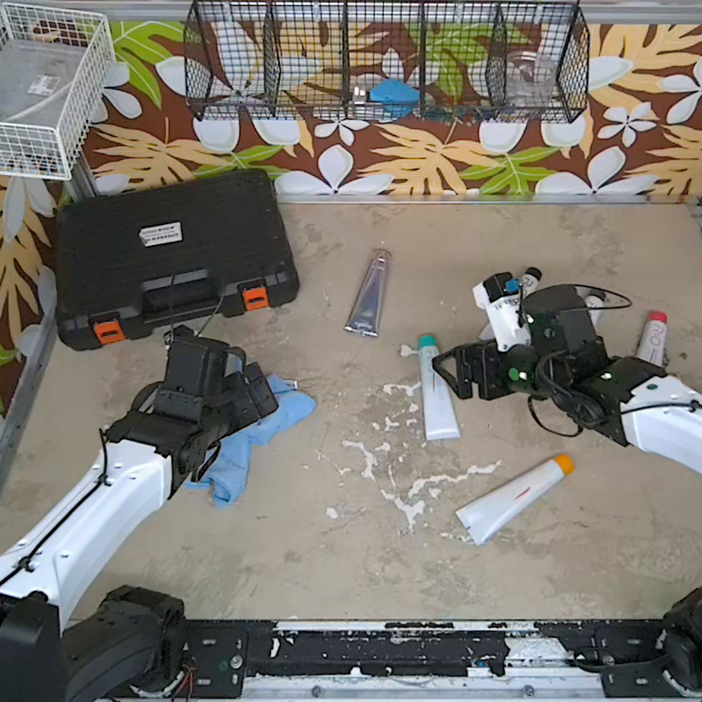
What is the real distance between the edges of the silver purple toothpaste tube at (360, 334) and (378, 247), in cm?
15.8
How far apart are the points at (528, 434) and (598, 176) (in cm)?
55.2
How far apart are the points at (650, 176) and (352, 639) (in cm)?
95.7
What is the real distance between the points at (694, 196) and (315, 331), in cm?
79.2
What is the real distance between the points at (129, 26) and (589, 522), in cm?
97.6
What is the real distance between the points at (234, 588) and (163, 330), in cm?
41.1
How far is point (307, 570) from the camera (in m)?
0.824
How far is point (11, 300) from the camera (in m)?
1.012
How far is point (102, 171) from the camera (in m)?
1.220
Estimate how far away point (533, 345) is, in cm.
71.2
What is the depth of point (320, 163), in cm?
121.9
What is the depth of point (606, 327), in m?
1.052
